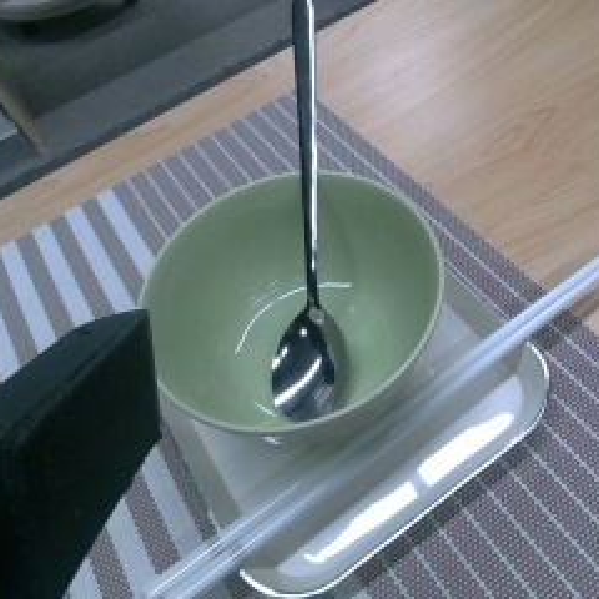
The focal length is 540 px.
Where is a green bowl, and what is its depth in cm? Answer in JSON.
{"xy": [220, 298], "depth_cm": 25.2}
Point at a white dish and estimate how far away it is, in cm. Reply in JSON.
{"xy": [313, 555], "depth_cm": 21.7}
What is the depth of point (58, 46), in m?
1.639
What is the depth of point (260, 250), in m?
0.258
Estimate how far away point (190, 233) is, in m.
0.236
